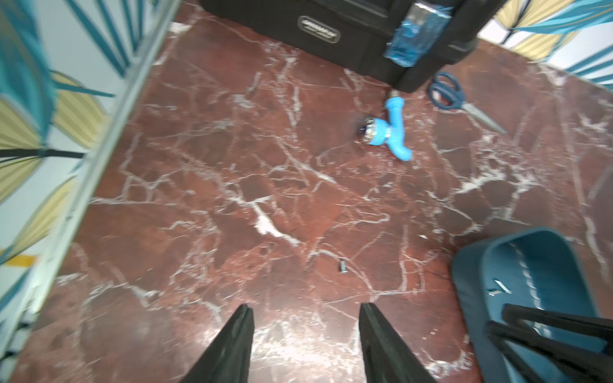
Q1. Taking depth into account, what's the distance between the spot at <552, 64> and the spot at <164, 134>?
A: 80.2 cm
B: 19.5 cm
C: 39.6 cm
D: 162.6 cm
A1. A

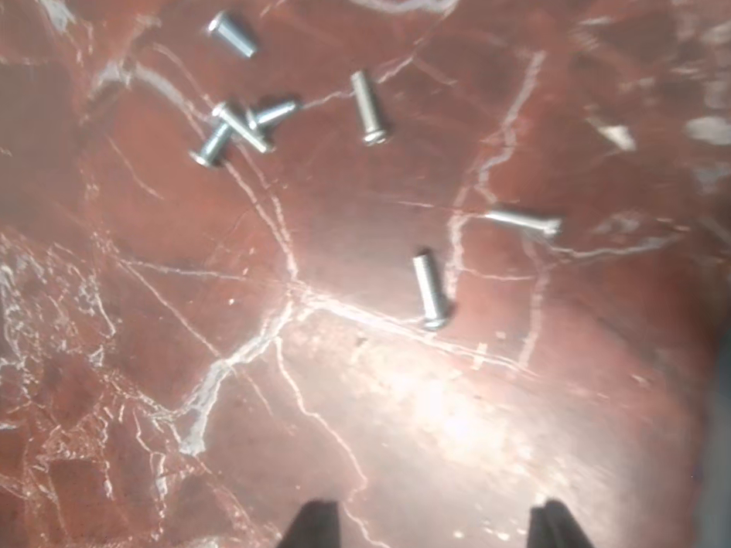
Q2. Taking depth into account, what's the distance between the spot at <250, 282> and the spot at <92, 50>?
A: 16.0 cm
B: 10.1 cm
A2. B

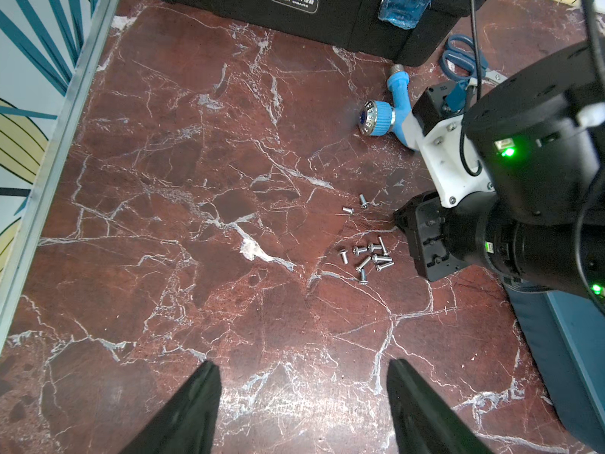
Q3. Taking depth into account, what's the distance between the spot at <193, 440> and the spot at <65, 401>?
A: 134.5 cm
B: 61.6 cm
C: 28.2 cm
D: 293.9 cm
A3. C

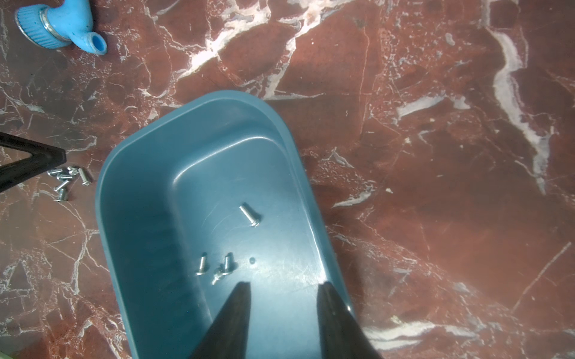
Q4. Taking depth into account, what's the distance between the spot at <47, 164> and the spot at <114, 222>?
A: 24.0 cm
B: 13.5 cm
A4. B

